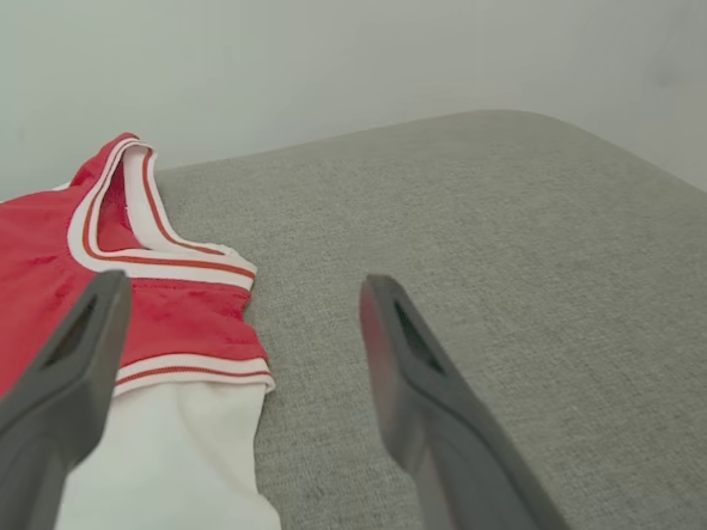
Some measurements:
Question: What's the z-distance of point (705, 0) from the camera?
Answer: 67.6 centimeters.

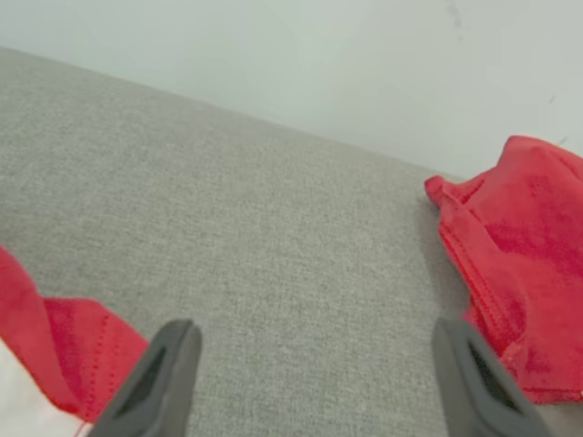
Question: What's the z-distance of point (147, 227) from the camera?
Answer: 23.8 centimeters.

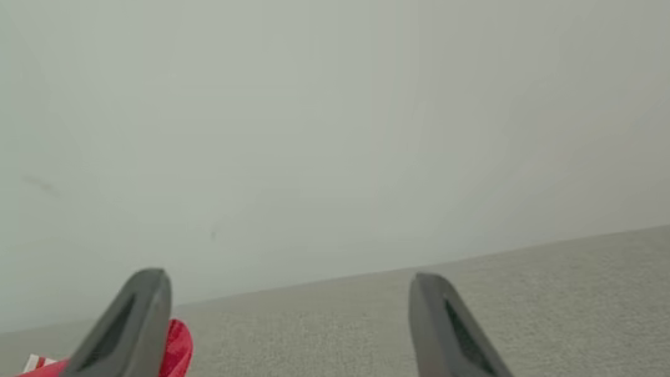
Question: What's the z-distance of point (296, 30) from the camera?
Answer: 56.1 centimeters.

